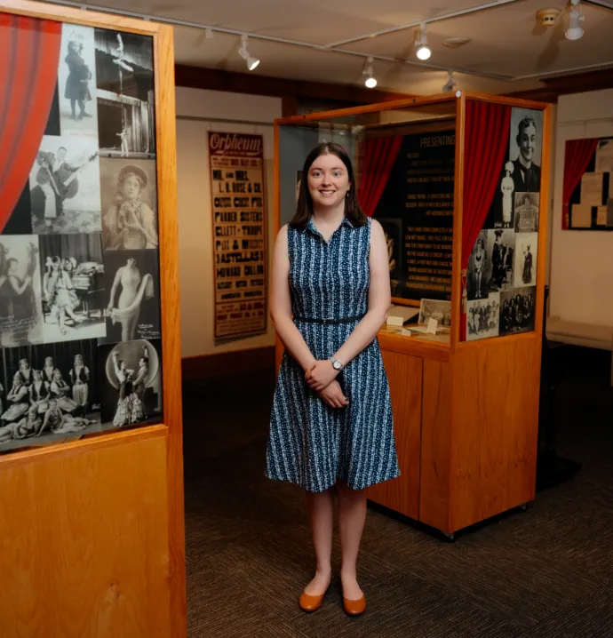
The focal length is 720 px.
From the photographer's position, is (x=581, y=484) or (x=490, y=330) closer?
(x=490, y=330)

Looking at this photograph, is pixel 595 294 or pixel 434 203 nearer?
pixel 434 203

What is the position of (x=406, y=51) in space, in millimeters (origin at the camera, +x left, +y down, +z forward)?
(-750, -2004, 5371)

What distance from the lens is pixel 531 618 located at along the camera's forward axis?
2566 millimetres

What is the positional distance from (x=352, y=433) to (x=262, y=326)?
168 inches

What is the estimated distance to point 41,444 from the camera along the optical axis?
176 centimetres

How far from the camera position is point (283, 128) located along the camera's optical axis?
3760 mm

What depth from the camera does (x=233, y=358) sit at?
6484 mm

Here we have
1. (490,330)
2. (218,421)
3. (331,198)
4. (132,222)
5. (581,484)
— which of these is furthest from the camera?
(218,421)

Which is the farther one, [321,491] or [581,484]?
[581,484]

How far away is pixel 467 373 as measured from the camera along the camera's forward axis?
312 centimetres

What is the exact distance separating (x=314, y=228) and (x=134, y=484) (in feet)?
3.44

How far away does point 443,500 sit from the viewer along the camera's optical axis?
3.16 m

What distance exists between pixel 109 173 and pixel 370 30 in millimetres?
3447

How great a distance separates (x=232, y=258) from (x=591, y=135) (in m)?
3.53

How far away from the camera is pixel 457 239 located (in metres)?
2.99

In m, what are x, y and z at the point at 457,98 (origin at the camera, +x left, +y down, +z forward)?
(-0.61, -0.89, 2.88)

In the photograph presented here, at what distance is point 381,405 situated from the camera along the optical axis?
8.20ft

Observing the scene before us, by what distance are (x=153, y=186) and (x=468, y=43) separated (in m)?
3.98

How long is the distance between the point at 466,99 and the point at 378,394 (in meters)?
1.30

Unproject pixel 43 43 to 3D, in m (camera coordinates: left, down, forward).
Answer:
(0.60, -0.63, 1.63)

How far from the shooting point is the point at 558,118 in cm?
687

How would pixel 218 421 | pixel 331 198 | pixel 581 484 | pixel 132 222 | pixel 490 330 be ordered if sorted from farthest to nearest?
pixel 218 421 → pixel 581 484 → pixel 490 330 → pixel 331 198 → pixel 132 222
